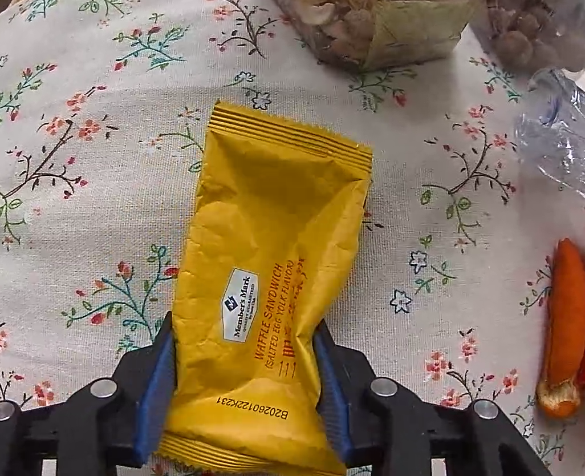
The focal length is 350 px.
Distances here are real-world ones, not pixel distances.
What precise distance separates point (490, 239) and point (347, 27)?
4.45 inches

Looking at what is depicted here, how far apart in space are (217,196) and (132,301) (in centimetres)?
5.1

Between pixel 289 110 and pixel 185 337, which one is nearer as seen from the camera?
pixel 185 337

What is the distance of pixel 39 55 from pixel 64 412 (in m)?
0.19

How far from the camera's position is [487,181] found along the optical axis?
14.9 centimetres

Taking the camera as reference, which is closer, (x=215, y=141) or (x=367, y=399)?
(x=367, y=399)

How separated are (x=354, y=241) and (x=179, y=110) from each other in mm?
92

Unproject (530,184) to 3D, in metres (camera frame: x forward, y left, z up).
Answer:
(0.154, -0.127, 0.028)

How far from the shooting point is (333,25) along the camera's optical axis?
0.453 feet

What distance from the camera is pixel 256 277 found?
11.0 cm

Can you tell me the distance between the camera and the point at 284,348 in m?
0.11

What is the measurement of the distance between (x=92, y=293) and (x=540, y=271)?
20.2 centimetres

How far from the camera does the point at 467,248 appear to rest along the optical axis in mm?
140

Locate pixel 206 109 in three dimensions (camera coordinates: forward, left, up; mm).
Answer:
(141, 36, 55)

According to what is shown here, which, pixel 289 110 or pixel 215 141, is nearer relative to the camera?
pixel 215 141

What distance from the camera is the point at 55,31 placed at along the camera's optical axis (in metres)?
0.14

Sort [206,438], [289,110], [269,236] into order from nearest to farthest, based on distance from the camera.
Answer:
[206,438], [269,236], [289,110]

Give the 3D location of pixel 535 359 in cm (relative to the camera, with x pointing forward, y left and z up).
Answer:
(13.1, -11.8, -5.7)

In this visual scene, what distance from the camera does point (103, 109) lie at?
0.14 m

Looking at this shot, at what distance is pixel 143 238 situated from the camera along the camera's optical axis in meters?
0.12

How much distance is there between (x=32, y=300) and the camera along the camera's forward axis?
0.11m

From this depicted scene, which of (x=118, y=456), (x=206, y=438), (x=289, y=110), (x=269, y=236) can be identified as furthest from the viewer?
(x=289, y=110)

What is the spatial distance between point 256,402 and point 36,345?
0.300 feet
